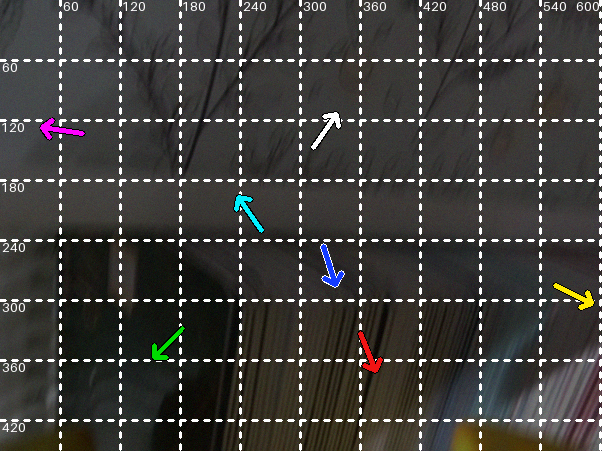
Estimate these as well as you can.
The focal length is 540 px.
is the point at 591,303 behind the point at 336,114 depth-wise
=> no
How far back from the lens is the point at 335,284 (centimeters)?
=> In camera coordinates, the point at 335,284 has a depth of 7.4 centimeters.
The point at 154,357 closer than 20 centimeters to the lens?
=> yes
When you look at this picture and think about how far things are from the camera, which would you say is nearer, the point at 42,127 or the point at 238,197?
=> In this photo, of the point at 42,127 and the point at 238,197, the one closer to the camera is the point at 238,197.
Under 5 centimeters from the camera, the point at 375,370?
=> no
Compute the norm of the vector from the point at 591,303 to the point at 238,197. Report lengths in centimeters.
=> Measured in 3D, the distance from the point at 591,303 to the point at 238,197 is 7.0 centimeters.
